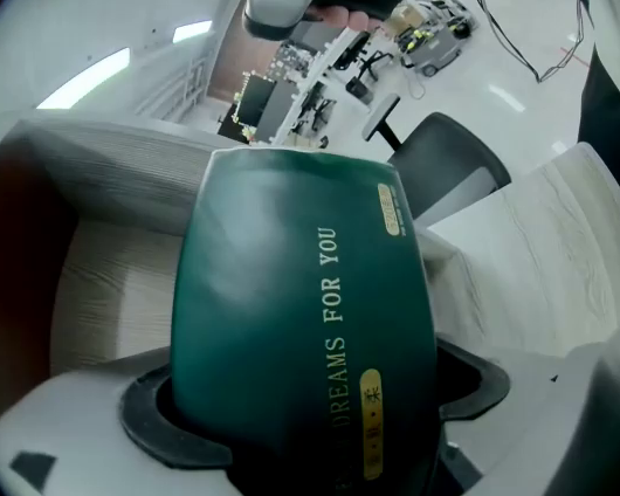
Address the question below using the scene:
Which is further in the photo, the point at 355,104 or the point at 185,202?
the point at 355,104

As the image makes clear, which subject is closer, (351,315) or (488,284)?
(351,315)

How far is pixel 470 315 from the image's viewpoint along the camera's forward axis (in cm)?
22.6

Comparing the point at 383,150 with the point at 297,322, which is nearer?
the point at 297,322

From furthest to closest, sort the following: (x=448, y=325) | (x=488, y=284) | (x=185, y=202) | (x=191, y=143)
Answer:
(x=448, y=325), (x=488, y=284), (x=185, y=202), (x=191, y=143)

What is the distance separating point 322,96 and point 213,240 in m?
4.278

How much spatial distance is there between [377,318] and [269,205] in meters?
0.080

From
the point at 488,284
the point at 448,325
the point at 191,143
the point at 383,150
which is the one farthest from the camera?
the point at 383,150

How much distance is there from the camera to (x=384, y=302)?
77 millimetres

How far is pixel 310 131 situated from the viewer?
322.3 cm

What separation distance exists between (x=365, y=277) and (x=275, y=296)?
0.043m

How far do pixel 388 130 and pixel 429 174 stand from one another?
32.1cm

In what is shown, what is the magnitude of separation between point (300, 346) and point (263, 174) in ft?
0.309

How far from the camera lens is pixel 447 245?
253 mm

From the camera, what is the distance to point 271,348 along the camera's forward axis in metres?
0.066

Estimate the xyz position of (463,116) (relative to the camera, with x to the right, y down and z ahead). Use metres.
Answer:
(1.079, -0.966, 0.824)

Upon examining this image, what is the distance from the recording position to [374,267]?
0.083 meters

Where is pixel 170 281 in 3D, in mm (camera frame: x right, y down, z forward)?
(-145, 33, 157)

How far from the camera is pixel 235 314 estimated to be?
2.84 inches

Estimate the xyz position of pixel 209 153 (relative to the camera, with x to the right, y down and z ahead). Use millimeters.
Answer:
(-64, -60, 98)

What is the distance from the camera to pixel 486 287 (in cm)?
21.6

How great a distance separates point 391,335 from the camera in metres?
0.071

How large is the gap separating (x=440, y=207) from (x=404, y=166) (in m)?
0.401
